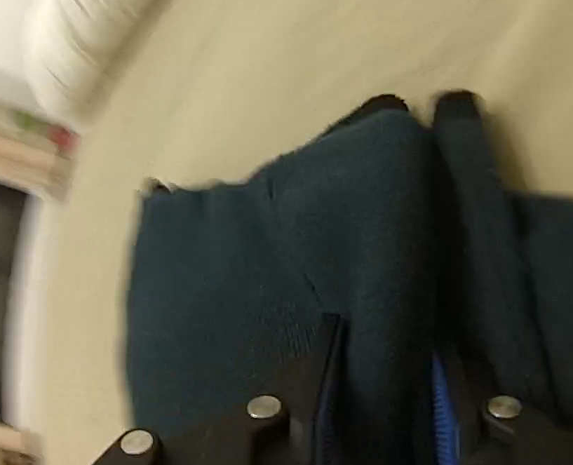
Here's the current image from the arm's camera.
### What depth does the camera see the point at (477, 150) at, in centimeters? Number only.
11.7

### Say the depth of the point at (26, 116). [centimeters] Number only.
243.0

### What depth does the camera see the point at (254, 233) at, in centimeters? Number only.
18.0

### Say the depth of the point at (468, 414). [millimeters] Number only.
74

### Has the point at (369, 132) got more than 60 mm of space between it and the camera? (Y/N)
Y.

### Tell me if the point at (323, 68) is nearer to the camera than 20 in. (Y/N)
Y.

